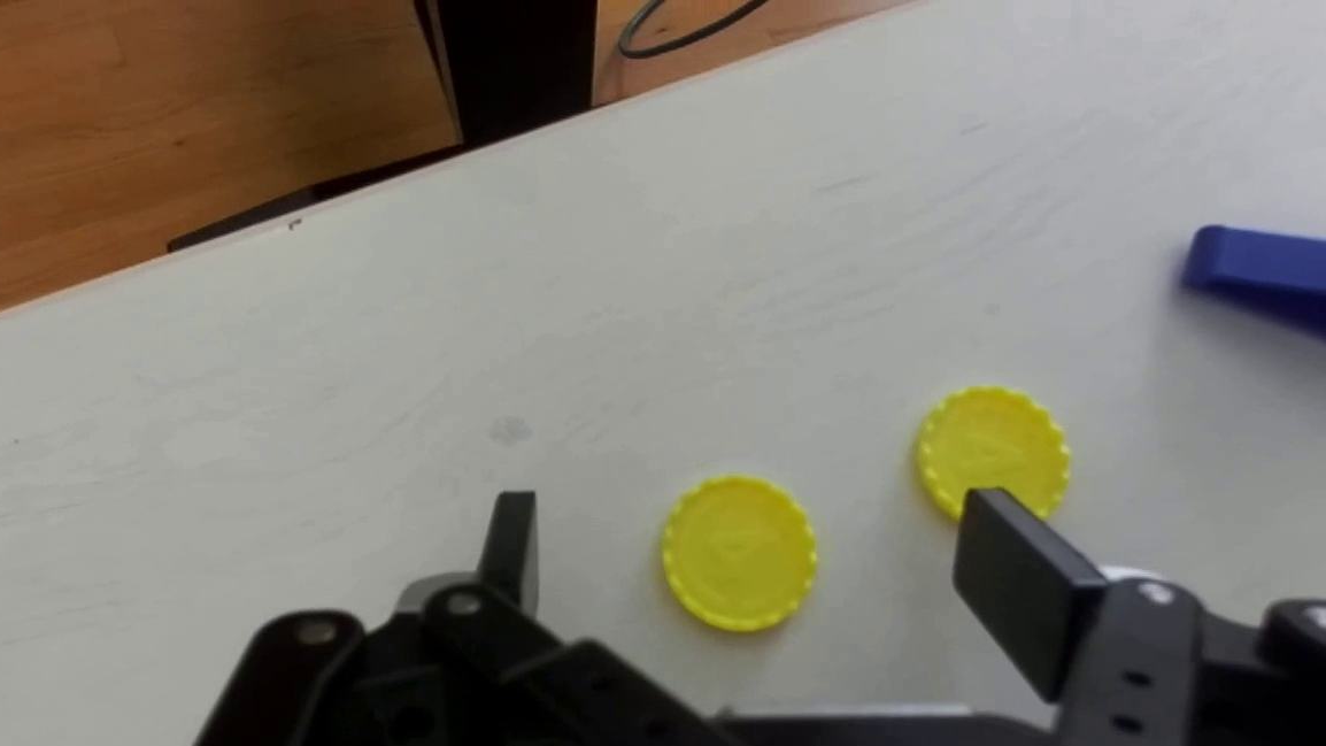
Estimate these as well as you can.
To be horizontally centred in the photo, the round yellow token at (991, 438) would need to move left.
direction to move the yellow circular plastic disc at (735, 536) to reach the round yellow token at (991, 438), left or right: right
